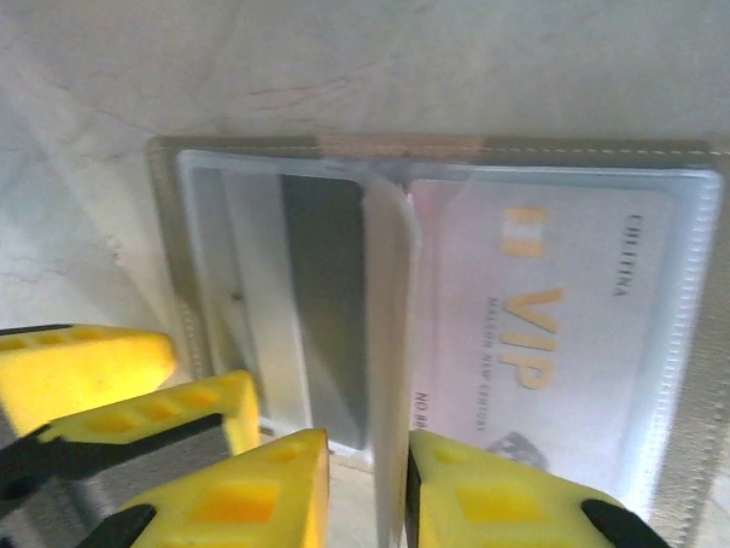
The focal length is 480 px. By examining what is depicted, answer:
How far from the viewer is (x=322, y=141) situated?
0.128m

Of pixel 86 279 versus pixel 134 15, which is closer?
pixel 134 15

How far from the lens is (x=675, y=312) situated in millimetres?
103

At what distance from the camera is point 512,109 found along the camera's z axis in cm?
10.7

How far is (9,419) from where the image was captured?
0.142m

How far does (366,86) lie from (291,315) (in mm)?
66

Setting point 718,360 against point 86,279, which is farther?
point 86,279

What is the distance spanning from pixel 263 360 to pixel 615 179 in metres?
0.109

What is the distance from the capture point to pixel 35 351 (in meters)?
0.145

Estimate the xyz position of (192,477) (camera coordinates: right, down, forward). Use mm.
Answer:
(-26, 31, 71)

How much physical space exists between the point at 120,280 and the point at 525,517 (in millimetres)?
167

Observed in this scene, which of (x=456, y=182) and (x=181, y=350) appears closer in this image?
(x=456, y=182)

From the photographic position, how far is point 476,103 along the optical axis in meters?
0.110

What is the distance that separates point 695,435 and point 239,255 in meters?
0.126

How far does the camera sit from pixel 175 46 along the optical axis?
13.7 centimetres

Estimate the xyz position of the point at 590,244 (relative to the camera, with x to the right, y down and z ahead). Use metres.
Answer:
(0.050, -0.007, 0.106)

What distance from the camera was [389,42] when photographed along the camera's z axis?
113 mm

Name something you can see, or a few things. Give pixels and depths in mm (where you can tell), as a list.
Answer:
- clear sleeve (389,285)
- VIP card (544,310): 112 mm
